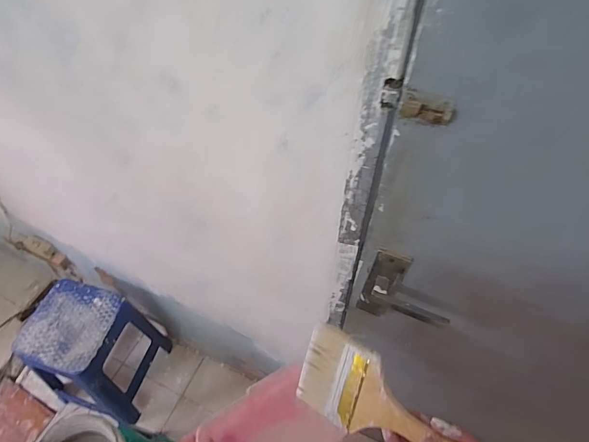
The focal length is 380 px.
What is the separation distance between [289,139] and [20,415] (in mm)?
1629

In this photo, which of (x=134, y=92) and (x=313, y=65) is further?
(x=134, y=92)

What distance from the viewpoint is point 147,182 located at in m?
0.791

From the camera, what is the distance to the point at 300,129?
20.50 inches

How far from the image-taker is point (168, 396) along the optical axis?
4.897 feet

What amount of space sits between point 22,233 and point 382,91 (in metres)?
1.555

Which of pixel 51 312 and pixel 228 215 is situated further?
pixel 51 312

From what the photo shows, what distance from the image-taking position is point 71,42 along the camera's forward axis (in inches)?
22.22

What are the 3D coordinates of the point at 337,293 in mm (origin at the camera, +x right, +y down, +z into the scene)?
(86, 151, 805)

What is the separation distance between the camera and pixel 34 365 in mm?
1119

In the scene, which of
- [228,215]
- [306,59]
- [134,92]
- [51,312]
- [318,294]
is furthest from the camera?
[51,312]

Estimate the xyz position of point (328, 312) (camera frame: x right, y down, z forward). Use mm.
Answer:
(76, 209, 880)

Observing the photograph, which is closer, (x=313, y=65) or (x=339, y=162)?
(x=313, y=65)

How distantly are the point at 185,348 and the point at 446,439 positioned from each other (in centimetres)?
142.9

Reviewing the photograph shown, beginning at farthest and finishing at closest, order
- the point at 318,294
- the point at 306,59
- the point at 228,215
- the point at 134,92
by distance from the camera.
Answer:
the point at 318,294
the point at 228,215
the point at 134,92
the point at 306,59

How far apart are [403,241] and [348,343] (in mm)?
253

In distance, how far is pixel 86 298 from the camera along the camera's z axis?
123.5 centimetres

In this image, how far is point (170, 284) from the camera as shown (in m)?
1.260

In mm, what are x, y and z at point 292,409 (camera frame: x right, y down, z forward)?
(-4, 278, 563)

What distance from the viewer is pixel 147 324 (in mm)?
1361

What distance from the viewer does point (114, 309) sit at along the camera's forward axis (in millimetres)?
1218

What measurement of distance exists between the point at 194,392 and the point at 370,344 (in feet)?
3.238

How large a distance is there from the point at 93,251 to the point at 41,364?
41.0 cm
